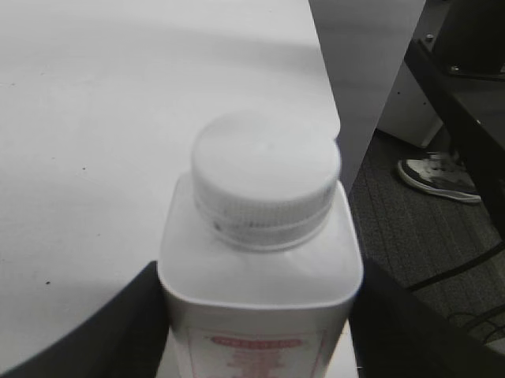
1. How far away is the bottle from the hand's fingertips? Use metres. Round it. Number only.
0.02
